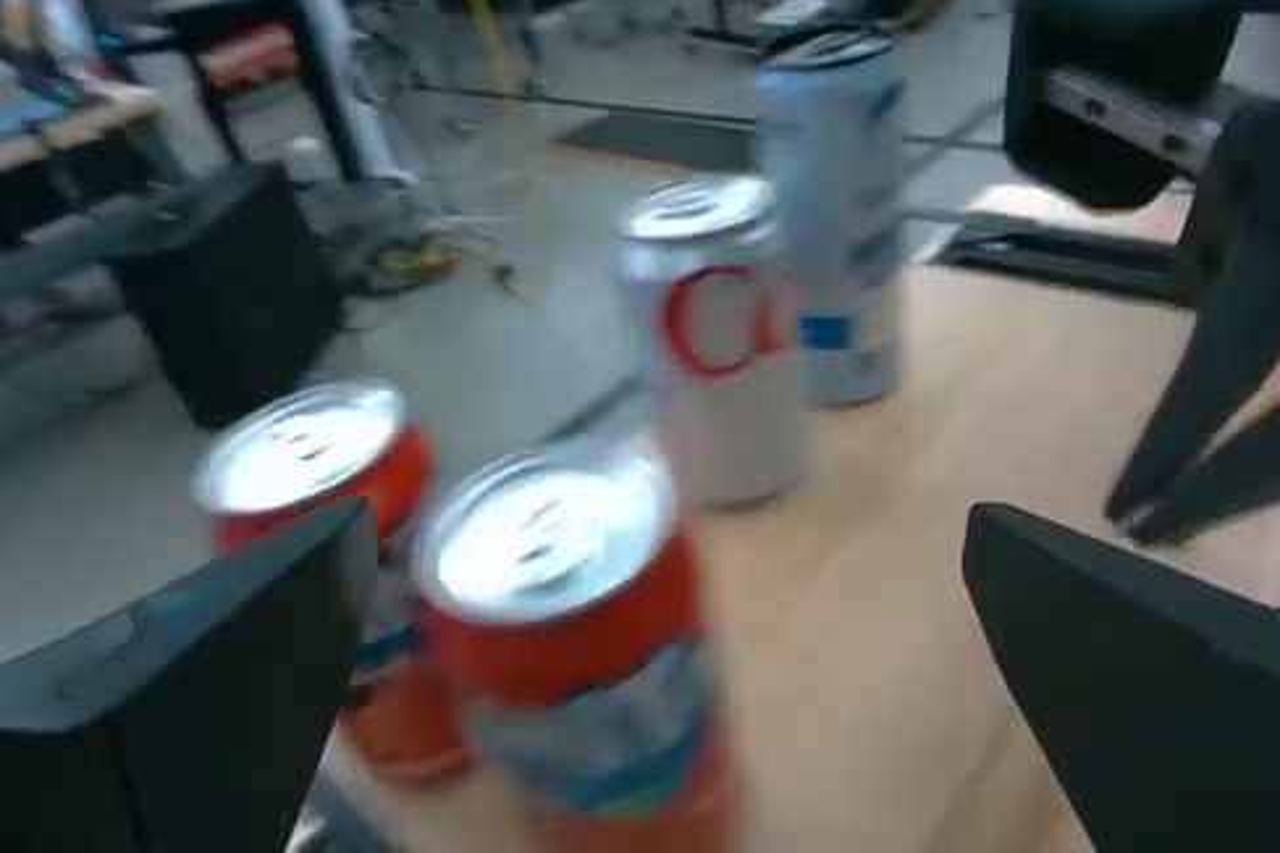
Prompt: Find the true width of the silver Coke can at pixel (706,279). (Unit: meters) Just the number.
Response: 0.057

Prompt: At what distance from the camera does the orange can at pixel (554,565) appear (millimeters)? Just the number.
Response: 176

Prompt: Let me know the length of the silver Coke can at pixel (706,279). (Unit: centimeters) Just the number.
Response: 12.5

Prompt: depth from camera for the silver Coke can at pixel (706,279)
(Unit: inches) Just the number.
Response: 11.5

